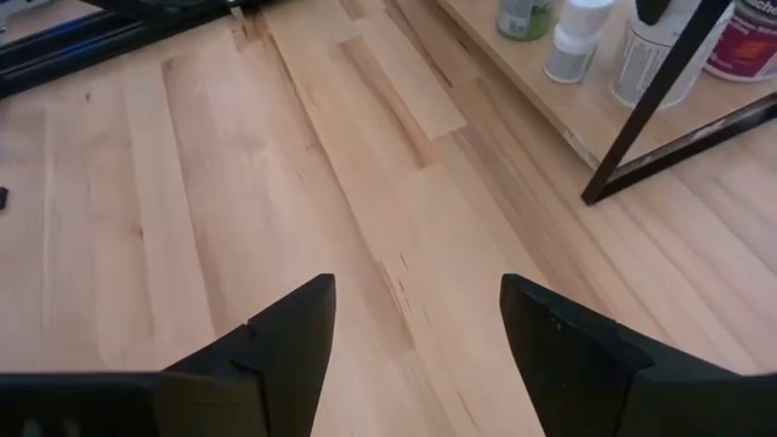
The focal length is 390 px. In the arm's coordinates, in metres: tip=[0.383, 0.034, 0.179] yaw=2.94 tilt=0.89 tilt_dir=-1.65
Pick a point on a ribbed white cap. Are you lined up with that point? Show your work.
Ribbed white cap: pixel (584, 29)
Going straight down, the gripper lands at: (440, 382)
Gap right in the image ≈ 0.122 m
Gap up in the image ≈ 0.226 m
Image right, in the arm's axes = (cos(yaw), sin(yaw)) = (cos(2.94), sin(2.94)) = (-0.980, 0.200)
Image up, in the arm's axes = (-sin(yaw), cos(yaw)) = (-0.200, -0.980)
Move = gap right × image right + gap up × image up = 0.122 × (-0.980, 0.200) + 0.226 × (-0.200, -0.980) = (-0.165, -0.197) m
New position = tip + move = (0.383, 0.034) + (-0.165, -0.197) = (0.218, -0.163) m
Length of the move = √((-0.165)² + (-0.197)²) = 0.257 m
Lined up (within 0.02 m)? 0.257 ≥ 0.02, so no
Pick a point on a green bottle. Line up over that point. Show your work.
Green bottle: pixel (516, 28)
Going straight down, the gripper lands at: (440, 382)
Gap right in the image ≈ 0.088 m
Gap up in the image ≈ 0.284 m
Image right, in the arm's axes = (cos(yaw), sin(yaw)) = (cos(2.94), sin(2.94)) = (-0.980, 0.200)
Image up, in the arm's axes = (-sin(yaw), cos(yaw)) = (-0.200, -0.980)
Move = gap right × image right + gap up × image up = 0.088 × (-0.980, 0.200) + 0.284 × (-0.200, -0.980) = (-0.143, -0.261) m
New position = tip + move = (0.383, 0.034) + (-0.143, -0.261) = (0.240, -0.227) m
Length of the move = √((-0.143)² + (-0.261)²) = 0.298 m
Lined up to begin with (within 0.02 m)? 0.298 ≥ 0.02, so no
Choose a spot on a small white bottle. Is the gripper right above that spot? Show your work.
Small white bottle: pixel (567, 60)
Going straight down, the gripper lands at: (440, 382)
Gap right in the image ≈ 0.117 m
Gap up in the image ≈ 0.226 m
Image right, in the arm's axes = (cos(yaw), sin(yaw)) = (cos(2.94), sin(2.94)) = (-0.980, 0.200)
Image up, in the arm's axes = (-sin(yaw), cos(yaw)) = (-0.200, -0.980)
Move = gap right × image right + gap up × image up = 0.117 × (-0.980, 0.200) + 0.226 × (-0.200, -0.980) = (-0.160, -0.198) m
New position = tip + move = (0.383, 0.034) + (-0.160, -0.198) = (0.223, -0.164) m
Length of the move = √((-0.160)² + (-0.198)²) = 0.255 m
Lined up (within 0.02 m)? 0.255 ≥ 0.02, so no
